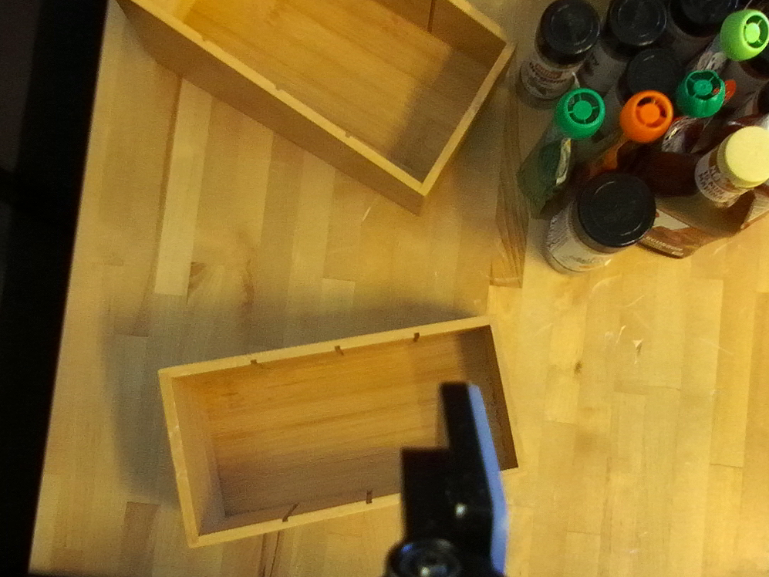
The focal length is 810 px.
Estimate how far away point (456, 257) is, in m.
0.688
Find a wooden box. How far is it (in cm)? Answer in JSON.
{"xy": [295, 420], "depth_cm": 67.0}
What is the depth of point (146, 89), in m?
0.699
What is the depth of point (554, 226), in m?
0.632
